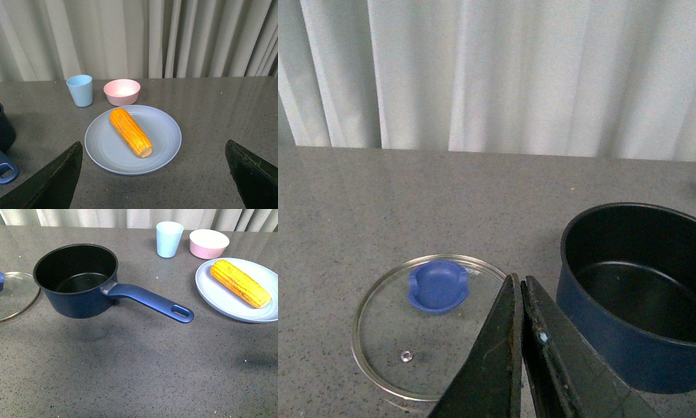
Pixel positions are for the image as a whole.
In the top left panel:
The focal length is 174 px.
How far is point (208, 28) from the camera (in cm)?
61.9
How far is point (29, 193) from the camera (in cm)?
6.2
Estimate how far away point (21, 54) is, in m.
0.661
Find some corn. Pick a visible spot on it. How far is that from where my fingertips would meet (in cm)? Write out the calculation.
Where the fingertips would meet: pixel (152, 145), depth ≈ 10.0 cm
Corn: pixel (130, 132), depth ≈ 38.2 cm
Ahead = object depth - fingertip depth = 38.2 - 10.0 = 28.2 cm
Right of the fingertips ≈ -2.8 cm
Down from the fingertips ≈ 3.5 cm
Distance = sqrt(ahead^2 + right^2 + down^2) = sqrt(28.2^2 + (-2.8)^2 + 3.5^2) = 28.6 cm
